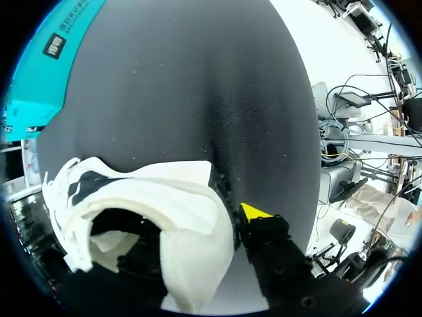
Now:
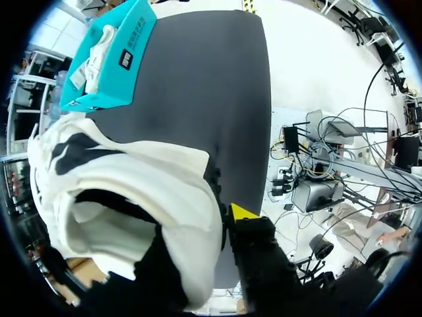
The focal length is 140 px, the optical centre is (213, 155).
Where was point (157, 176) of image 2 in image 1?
moved
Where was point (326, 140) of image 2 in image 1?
[336, 116]
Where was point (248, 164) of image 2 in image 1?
[292, 173]
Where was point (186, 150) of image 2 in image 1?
moved
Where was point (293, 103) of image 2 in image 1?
hidden
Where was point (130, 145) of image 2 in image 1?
moved
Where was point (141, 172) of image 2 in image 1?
moved
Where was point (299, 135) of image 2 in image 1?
hidden
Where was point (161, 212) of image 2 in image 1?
moved
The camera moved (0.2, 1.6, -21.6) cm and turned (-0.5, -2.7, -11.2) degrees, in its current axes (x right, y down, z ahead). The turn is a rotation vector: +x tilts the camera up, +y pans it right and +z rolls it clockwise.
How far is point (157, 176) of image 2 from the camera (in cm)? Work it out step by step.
In image 1: it moved, so can't triangulate
Depth by eye ≈ 8.0 cm
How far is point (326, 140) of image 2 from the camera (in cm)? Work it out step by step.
In image 1: (336, 116)
Lens distortion: too large to triangulate
Depth by eye ≈ 71.8 cm
